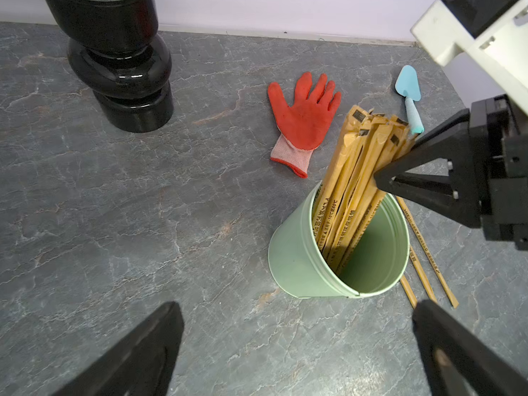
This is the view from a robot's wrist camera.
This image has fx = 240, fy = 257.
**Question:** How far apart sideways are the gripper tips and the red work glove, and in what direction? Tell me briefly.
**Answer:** Approximately 1.9 centimeters right.

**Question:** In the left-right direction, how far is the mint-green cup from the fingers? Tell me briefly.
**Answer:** My estimate is 1.0 centimeters right.

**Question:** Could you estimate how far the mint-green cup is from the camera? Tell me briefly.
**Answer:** Its depth is about 23.0 centimeters.

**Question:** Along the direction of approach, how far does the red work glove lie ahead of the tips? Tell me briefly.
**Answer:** 37.3 centimeters from the fingertips.

